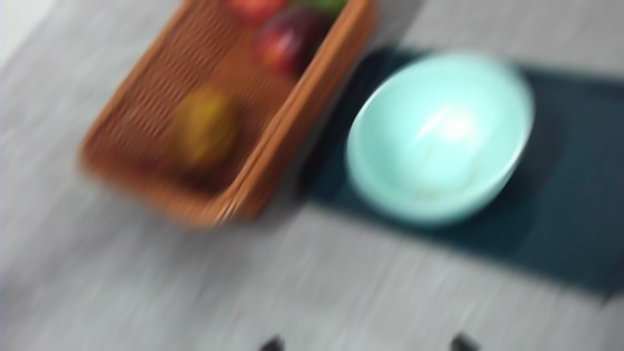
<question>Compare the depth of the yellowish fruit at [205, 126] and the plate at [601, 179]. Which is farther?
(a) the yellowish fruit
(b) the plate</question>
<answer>a</answer>
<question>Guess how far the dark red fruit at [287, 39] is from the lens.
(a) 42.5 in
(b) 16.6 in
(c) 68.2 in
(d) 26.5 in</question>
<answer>b</answer>
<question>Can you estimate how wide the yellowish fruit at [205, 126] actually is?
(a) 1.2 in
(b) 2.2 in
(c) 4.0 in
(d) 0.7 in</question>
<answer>b</answer>
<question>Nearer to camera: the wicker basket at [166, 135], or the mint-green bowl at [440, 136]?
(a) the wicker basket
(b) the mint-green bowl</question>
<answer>b</answer>
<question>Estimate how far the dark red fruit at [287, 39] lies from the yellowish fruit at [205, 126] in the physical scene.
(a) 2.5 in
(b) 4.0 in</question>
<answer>b</answer>
